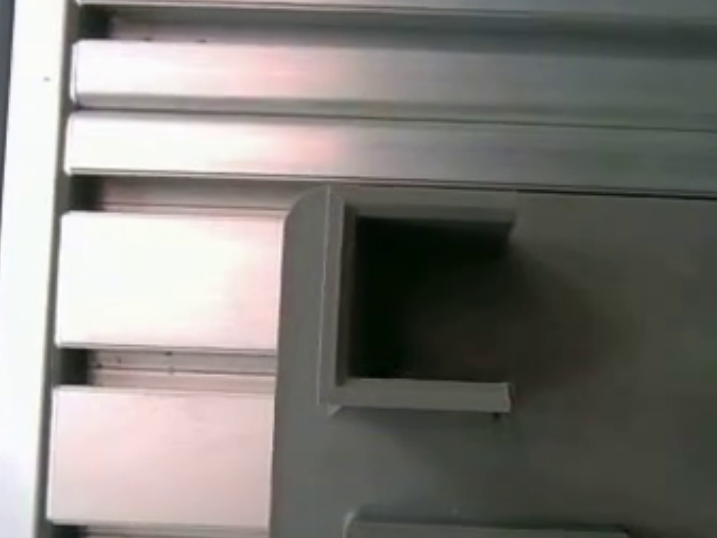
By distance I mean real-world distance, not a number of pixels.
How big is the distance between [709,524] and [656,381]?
0.03 m

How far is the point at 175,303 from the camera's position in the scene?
7.64 inches

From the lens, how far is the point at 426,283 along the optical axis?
182mm

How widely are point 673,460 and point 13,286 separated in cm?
15.2

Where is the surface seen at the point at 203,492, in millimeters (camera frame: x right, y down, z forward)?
(-35, 50, 187)

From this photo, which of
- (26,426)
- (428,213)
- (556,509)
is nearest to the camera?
(428,213)

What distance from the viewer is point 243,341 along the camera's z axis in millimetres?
191

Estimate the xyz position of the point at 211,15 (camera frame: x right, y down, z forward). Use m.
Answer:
(-0.033, -0.058, 0.205)

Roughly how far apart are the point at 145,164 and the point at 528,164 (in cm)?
8.7

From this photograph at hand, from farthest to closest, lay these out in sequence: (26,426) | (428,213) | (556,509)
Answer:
(26,426) → (556,509) → (428,213)

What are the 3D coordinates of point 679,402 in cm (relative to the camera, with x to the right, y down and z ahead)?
(6.9, 2.8, 17.4)

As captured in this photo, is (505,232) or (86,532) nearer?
(505,232)

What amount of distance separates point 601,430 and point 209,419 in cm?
8.6

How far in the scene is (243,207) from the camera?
199 mm

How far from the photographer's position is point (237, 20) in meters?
0.20

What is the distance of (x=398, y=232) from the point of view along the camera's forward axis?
0.17 meters

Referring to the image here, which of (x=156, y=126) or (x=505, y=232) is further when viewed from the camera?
(x=156, y=126)

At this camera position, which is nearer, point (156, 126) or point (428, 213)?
point (428, 213)

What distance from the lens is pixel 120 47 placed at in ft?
0.67

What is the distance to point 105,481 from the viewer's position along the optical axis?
0.622ft

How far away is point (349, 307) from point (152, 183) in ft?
0.24

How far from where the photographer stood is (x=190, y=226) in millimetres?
196
